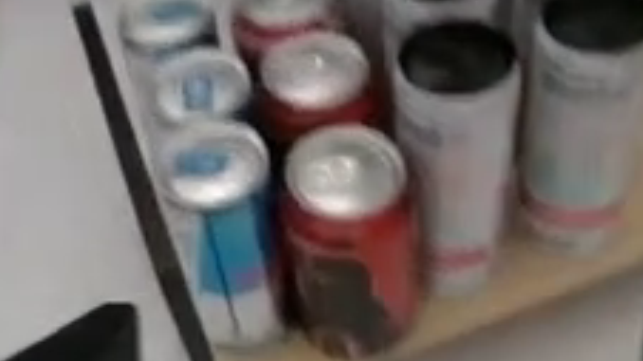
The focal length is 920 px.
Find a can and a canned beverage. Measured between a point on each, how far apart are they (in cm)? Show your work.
Can: at (345, 200), depth ≈ 41.1 cm
Canned beverage: at (459, 66), depth ≈ 41.3 cm
Offset in the image plane ≈ 7.9 cm
Depth offset = 41.3 − 41.1 = 0.2 cm
Distance = √(offset in the image plane² + depth offset²) = √(7.9² + 0.2²) = 7.9 cm
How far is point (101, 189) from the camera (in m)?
0.657
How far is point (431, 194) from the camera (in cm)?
44.6
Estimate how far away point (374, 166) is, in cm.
42.1
